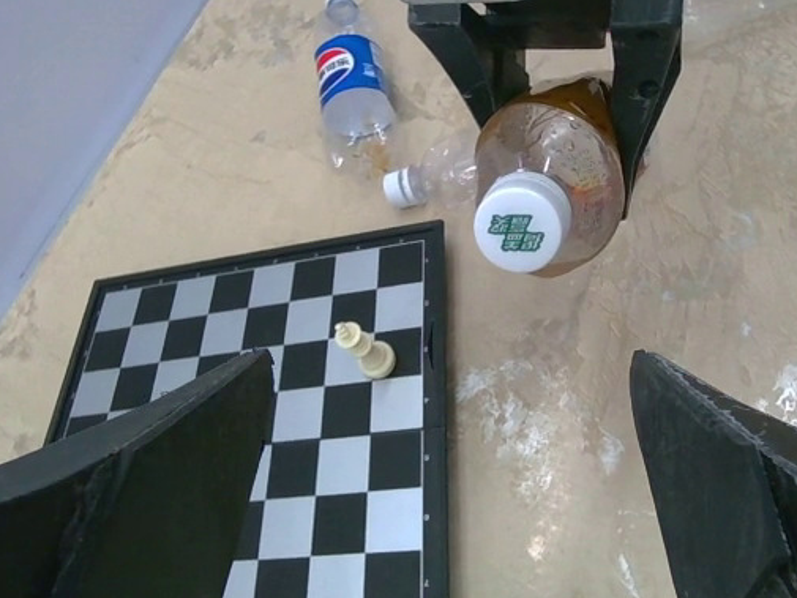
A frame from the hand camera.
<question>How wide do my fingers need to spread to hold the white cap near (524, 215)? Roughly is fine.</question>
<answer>29 millimeters</answer>
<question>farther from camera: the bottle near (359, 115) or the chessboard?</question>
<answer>the bottle</answer>
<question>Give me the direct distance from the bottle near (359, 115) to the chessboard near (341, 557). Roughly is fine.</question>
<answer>330 millimeters</answer>
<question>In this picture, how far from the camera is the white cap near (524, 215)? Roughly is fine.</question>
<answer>192 millimeters</answer>
